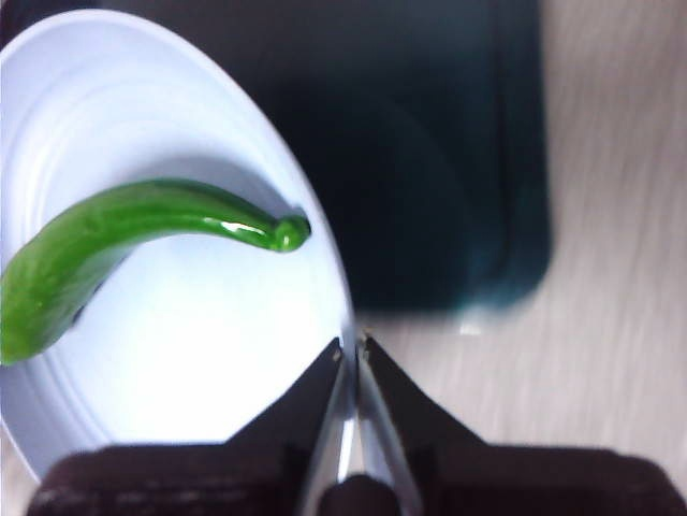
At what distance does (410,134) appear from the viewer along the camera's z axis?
17.6 cm

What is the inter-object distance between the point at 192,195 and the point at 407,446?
0.344ft

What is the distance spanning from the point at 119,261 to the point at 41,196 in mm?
41

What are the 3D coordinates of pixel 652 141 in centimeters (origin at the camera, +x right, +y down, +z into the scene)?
(9.2, -3.5, 14.8)

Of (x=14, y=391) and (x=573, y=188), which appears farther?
(x=14, y=391)

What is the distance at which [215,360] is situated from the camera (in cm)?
17.6

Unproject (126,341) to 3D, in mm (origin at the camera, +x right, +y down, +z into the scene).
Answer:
(-90, 34, 194)

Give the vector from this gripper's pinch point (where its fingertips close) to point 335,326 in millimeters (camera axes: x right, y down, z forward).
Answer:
(-6, -9, 23)

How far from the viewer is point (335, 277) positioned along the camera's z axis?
4.82 inches

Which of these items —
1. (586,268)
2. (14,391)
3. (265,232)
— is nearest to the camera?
(265,232)

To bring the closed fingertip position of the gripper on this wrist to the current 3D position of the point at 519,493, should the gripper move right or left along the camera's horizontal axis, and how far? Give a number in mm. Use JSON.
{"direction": "right", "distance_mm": 17}

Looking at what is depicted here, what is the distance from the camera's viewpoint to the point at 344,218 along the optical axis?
19.3 cm

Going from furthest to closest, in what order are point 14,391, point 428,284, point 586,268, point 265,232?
1. point 14,391
2. point 428,284
3. point 586,268
4. point 265,232

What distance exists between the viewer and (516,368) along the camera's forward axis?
0.18 meters

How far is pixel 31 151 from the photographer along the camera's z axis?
0.588 feet

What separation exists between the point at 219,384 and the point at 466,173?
116 mm

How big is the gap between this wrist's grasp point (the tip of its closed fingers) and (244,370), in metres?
0.06

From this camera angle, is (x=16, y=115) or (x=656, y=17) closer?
(x=656, y=17)

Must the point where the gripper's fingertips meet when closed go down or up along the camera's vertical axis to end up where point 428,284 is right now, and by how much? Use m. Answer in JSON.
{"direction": "up", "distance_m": 0.019}

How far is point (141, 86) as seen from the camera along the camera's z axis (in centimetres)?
15.2

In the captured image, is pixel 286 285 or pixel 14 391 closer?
pixel 286 285

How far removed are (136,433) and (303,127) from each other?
142 millimetres

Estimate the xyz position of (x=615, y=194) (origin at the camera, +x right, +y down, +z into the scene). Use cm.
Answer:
(8.4, -2.0, 15.5)

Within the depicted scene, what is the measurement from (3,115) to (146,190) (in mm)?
65

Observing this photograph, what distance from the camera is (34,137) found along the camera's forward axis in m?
0.17

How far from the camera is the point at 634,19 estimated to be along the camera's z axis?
146 mm

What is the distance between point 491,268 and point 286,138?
97mm
